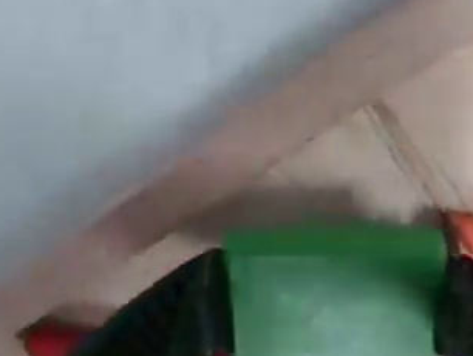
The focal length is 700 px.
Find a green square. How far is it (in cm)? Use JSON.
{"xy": [331, 342], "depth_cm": 11.8}
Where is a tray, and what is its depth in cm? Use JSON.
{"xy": [246, 146], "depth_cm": 11.7}
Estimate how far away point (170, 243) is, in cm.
12.5
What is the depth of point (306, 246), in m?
0.12
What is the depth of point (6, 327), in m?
0.12
